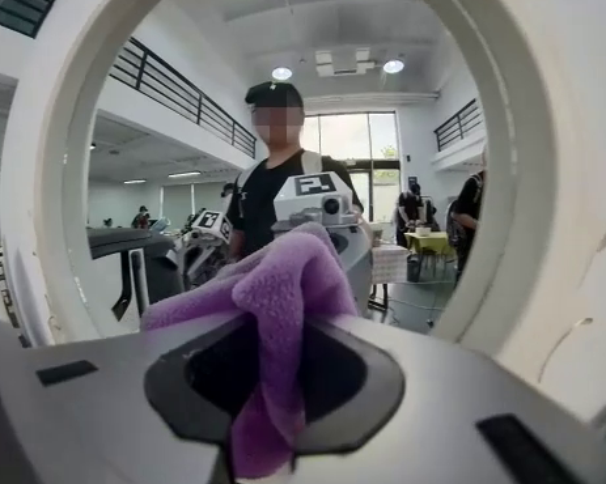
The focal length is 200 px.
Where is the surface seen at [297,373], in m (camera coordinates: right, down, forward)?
(-0.001, 0.070, 0.098)

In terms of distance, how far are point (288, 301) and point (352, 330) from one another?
0.096 ft

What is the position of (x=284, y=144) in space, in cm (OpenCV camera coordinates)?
(-5.7, -32.8, 61.2)

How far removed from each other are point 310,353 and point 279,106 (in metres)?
0.667

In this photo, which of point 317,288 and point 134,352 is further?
point 317,288

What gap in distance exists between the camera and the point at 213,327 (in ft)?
0.242

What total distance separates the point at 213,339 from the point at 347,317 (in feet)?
0.198

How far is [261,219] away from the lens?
611mm

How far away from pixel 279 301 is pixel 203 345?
0.035 meters

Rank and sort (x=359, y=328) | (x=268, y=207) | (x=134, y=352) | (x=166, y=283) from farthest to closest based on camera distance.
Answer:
1. (x=166, y=283)
2. (x=268, y=207)
3. (x=359, y=328)
4. (x=134, y=352)

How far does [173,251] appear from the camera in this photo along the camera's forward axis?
873mm

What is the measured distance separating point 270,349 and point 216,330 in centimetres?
3.0

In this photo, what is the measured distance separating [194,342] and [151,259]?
924 mm

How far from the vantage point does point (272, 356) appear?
9.1cm

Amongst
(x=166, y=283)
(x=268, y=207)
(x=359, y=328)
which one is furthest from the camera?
(x=166, y=283)

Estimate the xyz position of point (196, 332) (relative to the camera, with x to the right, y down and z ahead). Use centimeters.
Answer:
(-4.0, 3.7, 6.8)

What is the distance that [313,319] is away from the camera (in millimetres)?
92

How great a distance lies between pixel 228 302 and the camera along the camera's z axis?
91 millimetres

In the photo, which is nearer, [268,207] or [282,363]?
[282,363]

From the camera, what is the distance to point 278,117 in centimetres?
55.5

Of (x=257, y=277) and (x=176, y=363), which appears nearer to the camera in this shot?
(x=176, y=363)

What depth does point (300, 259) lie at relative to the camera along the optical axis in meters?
0.090

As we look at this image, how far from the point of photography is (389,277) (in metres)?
2.262
